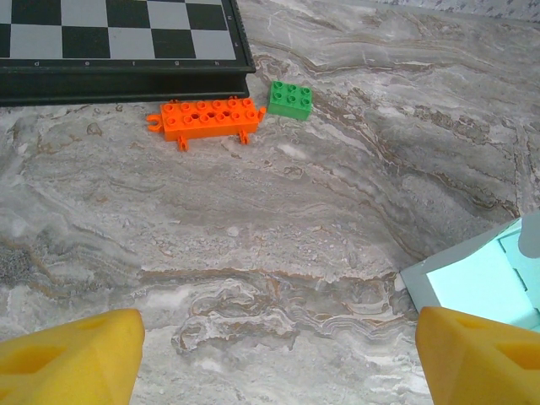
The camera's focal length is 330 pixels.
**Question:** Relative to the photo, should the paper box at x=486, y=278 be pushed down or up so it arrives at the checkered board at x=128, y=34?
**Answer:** up

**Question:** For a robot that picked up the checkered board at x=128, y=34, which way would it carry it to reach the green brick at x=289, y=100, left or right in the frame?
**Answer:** right

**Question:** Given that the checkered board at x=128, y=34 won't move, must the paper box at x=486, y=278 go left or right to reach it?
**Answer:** left

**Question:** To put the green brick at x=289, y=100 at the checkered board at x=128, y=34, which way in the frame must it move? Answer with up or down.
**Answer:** up

